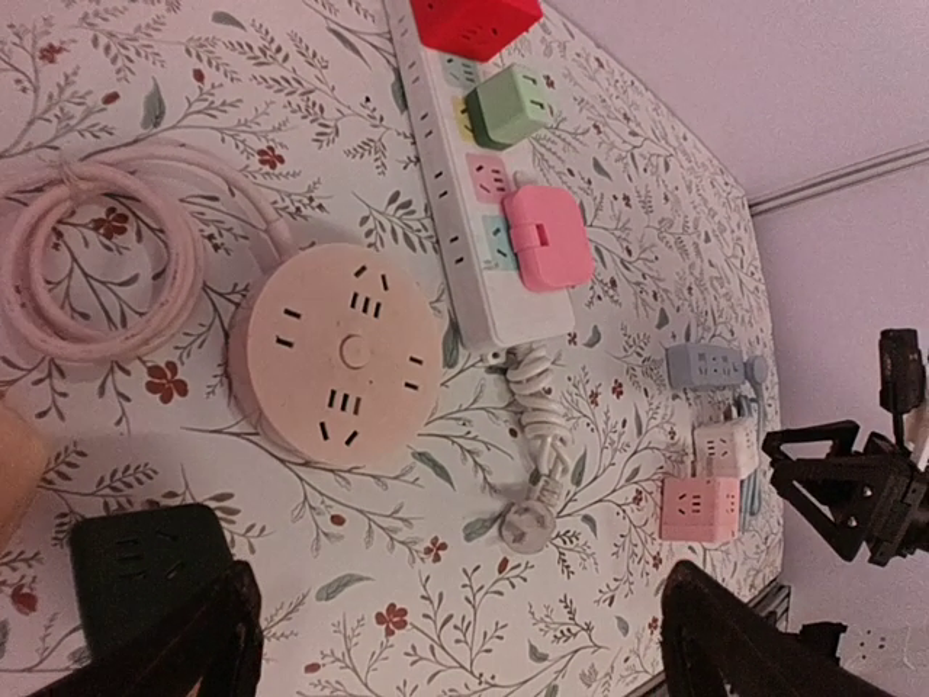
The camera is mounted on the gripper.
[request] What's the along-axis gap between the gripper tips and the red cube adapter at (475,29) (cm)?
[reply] 27
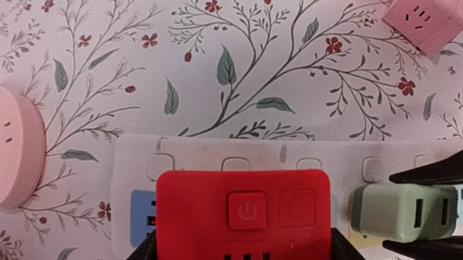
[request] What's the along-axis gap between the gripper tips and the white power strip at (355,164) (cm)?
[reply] 6
